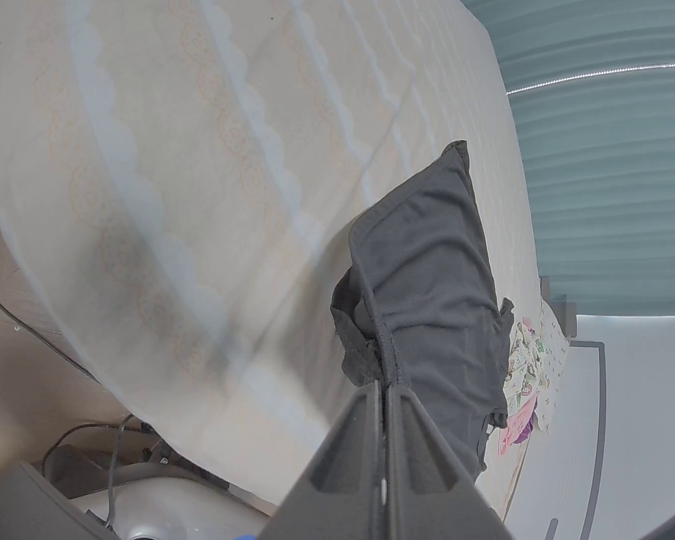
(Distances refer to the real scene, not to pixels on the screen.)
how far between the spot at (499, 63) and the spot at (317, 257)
169.9 centimeters
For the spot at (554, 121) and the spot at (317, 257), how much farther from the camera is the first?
85.0 centimeters
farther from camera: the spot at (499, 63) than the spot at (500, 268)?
yep
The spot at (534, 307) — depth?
107.6 centimeters
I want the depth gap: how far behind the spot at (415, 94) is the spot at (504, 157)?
38.2 centimeters
